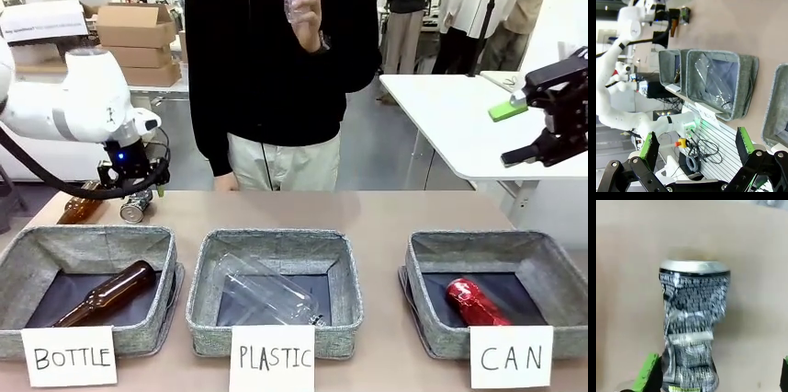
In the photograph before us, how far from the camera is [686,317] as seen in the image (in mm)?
148

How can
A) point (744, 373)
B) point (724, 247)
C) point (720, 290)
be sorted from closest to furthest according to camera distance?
point (720, 290), point (724, 247), point (744, 373)

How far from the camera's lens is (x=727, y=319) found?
7.59 inches

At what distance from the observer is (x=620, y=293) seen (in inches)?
7.79

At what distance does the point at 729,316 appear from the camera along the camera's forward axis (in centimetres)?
19.2

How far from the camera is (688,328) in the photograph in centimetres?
15.1

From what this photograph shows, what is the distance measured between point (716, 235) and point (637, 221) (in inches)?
2.75

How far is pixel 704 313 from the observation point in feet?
0.489

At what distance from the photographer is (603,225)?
18.6 cm

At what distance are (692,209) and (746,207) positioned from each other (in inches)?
1.81

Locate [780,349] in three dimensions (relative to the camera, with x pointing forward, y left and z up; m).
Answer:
(0.194, -0.084, -0.051)

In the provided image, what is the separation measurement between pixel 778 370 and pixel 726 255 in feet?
0.406

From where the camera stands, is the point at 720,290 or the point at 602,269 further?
the point at 602,269

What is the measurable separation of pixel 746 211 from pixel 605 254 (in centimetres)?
13.0

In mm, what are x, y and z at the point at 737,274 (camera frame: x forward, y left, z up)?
(184, -38, 18)

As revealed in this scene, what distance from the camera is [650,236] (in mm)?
185

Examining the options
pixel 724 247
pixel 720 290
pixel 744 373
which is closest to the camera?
pixel 720 290

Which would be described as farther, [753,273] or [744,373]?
[744,373]

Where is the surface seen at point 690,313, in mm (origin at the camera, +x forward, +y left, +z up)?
(148, 1, -12)

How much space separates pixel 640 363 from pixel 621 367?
2.4 cm

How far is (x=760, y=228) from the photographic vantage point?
174 mm

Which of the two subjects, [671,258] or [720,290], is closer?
[720,290]

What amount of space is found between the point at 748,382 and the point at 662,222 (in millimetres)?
172
